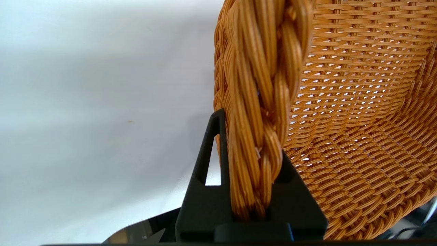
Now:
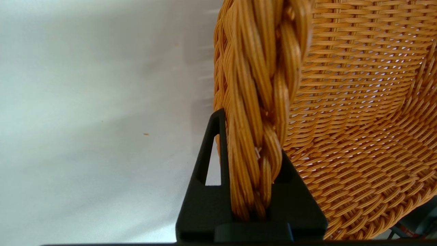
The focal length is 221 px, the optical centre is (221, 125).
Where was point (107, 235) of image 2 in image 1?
[86, 202]
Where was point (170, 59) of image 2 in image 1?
[153, 73]
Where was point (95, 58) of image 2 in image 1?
[108, 65]
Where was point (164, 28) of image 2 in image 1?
[152, 54]
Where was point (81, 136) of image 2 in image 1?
[87, 114]
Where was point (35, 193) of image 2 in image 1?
[45, 153]
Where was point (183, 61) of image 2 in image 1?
[161, 75]
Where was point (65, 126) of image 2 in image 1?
[79, 106]
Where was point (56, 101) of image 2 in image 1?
[78, 88]
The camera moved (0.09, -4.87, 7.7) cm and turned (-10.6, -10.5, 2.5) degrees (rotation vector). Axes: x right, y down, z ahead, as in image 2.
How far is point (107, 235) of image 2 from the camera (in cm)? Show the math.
Match in image 1: (86, 202)
Lens distortion: small
Without the rotation = (86, 202) rotated by (10.6, 10.5, -2.5) degrees = (143, 158)
Disparity in y = 158 - 235 = -77 px
Pixels from centre = 158 - 125 = 33 px
Depth = (focal length * move down - pixels from centre * move ahead) / disparity = (221 * (-4.87) - 33 * 7.7) / (-77) = (-1076.27 - 254.1) / (-77) = -1330.37 / (-77) = 17.3 cm
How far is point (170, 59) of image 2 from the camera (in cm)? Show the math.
Match in image 1: (153, 73)
Lens distortion: small
Without the rotation = (153, 73) rotated by (10.6, 10.5, -2.5) degrees = (190, 33)
Disparity in y = 33 - 59 = -26 px
Pixels from centre = 33 - 125 = -92 px
Depth = (focal length * move down - pixels from centre * move ahead) / disparity = (221 * (-4.87) - (-92) * 7.7) / (-26) = (-1076.27 - (-708.4)) / (-26) = -367.87 / (-26) = 14.1 cm
